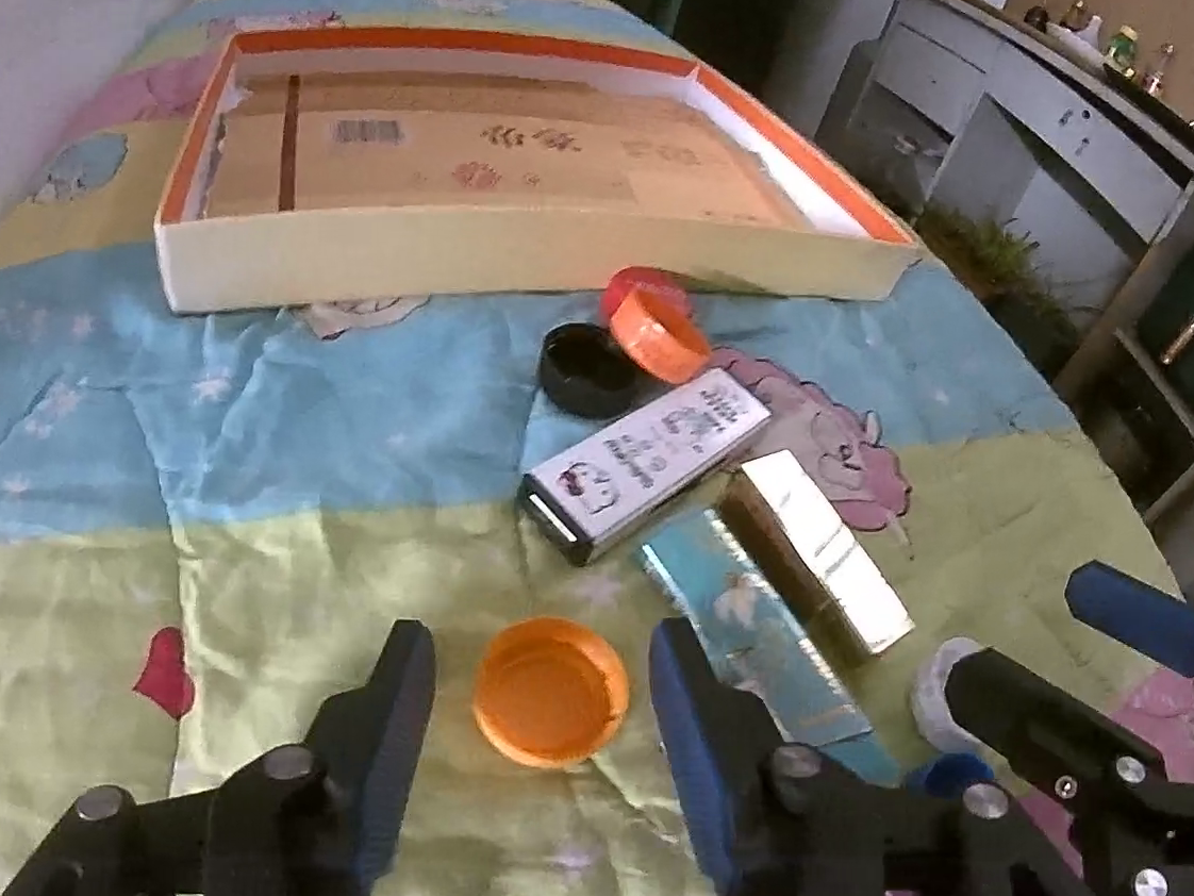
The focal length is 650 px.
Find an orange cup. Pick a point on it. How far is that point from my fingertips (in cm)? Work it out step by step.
Where the fingertips would meet: pixel (543, 639), depth ≈ 13.1 cm
Orange cup: pixel (549, 701), depth ≈ 12.5 cm
Forward = object depth - fingertip depth = 12.5 - 13.1 = -0.6 cm
Right of the fingertips ≈ 0.1 cm
Down from the fingertips ≈ 1.2 cm
Straight-line distance = √(forward² + right² + down²) = √((-0.6)² + 0.1² + 1.2²) = 1.3 cm
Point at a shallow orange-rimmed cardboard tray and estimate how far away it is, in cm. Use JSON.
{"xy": [348, 164], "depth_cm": 24.1}
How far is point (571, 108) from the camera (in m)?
0.332
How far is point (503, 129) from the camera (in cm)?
28.4
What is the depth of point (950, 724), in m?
0.130
